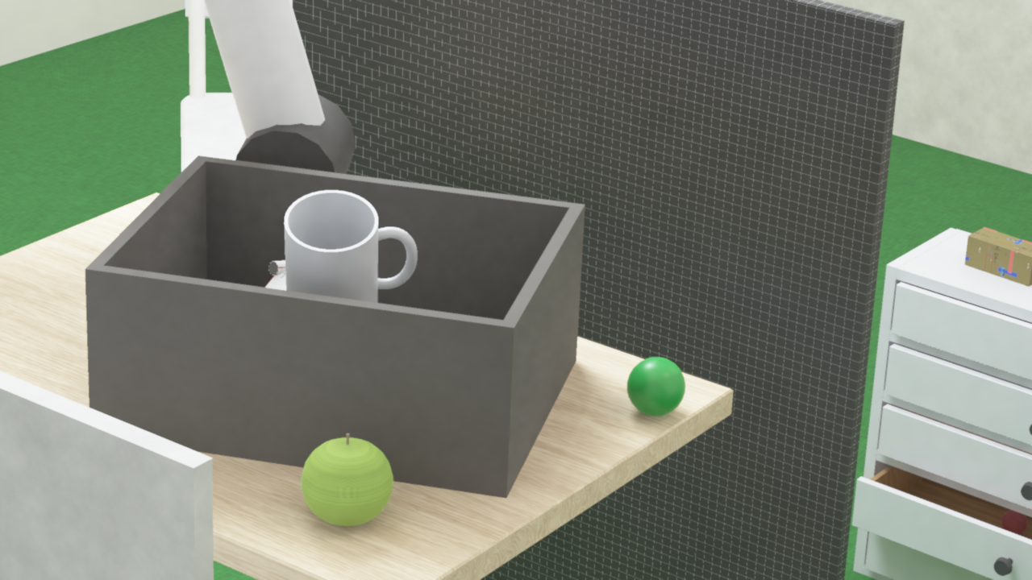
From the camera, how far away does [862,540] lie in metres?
4.01

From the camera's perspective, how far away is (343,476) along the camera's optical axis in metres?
2.21

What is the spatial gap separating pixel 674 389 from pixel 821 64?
42.2 centimetres

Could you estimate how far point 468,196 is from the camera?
8.253 ft

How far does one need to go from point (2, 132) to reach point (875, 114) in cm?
336.5

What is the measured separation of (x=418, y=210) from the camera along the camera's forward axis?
2.53 m

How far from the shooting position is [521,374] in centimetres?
229.7

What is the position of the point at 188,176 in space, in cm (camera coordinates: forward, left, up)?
(252.8, 32.4, 11.2)

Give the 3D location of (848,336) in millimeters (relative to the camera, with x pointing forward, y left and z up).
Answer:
(2733, -356, -50)

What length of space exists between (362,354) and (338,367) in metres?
0.03

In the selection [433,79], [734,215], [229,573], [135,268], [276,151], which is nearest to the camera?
[135,268]

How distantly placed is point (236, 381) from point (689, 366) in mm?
710

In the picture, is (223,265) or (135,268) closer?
(135,268)

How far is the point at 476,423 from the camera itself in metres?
2.28

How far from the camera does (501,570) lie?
3.15m

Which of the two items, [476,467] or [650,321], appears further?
[650,321]

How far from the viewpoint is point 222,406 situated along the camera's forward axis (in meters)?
2.34
